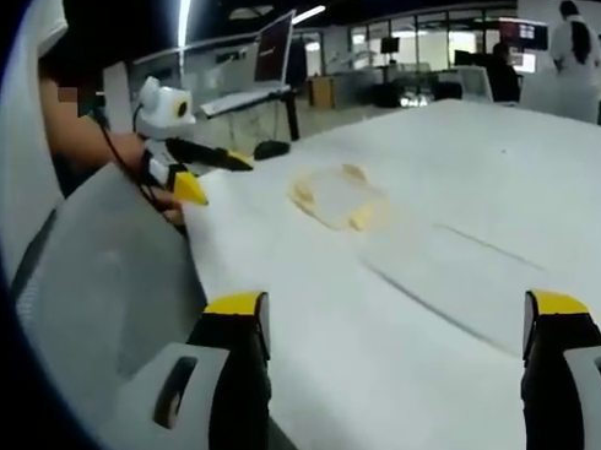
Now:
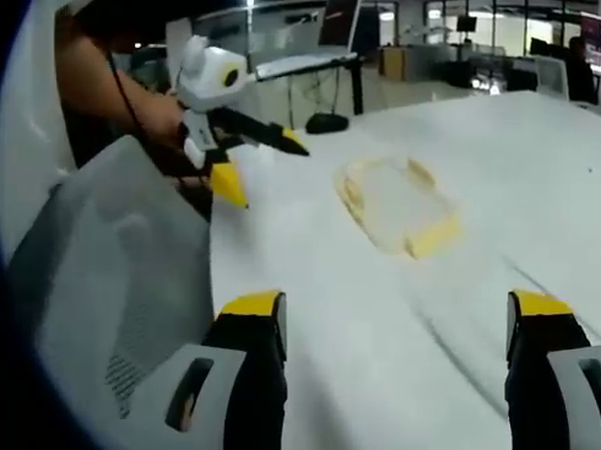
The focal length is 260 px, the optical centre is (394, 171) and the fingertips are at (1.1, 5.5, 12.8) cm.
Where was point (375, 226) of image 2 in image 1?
[324, 214]
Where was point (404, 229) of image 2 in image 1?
[348, 214]
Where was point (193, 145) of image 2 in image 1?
[157, 163]
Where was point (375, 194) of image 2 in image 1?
[322, 192]
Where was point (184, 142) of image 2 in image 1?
[149, 163]
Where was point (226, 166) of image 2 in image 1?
[187, 174]
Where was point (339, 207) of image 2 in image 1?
[290, 206]
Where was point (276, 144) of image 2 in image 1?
[224, 165]
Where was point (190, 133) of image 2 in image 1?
[154, 155]
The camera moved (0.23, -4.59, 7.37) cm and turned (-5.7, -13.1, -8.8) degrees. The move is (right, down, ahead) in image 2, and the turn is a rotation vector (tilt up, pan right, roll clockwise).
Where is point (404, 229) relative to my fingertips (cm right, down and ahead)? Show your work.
Same point in image 1: (348, 214)
Lens distortion: small
Corrected for the turn = (348, 214) rotated by (5.7, 13.1, 8.8) degrees = (404, 184)
Shift in y = 184 - 229 = -45 px
Pixels from centre = 184 - 171 = 13 px
Depth = (focal length · move down - pixels from centre · move ahead) / shift = (260 · (-4.59) - 13 · 7.37) / (-45) = (-1193.4 - 95.81) / (-45) = -1289.21 / (-45) = 28.6 cm
Right of the camera ≈ 1.1 cm
Down from the camera ≈ 6.6 cm
Offset = (right, down, depth) - fingertips = (1.1, 6.6, 28.6) - (1.1, 5.5, 12.8) = (0.0, 1.1, 15.8) cm
Would the fingertips close on that exact spot? no
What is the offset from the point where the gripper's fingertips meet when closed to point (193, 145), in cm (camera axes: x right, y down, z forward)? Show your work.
Same point in image 1: (157, 163)
Lens distortion: too large to triangulate
Depth by eye ≈ 20.7 cm
Right of the camera ≈ -20.6 cm
Down from the camera ≈ -2.6 cm
Offset = (right, down, depth) - fingertips = (-20.6, -2.6, 20.7) - (1.1, 5.5, 12.8) = (-21.7, -8.1, 7.9) cm
Would the fingertips close on that exact spot? no
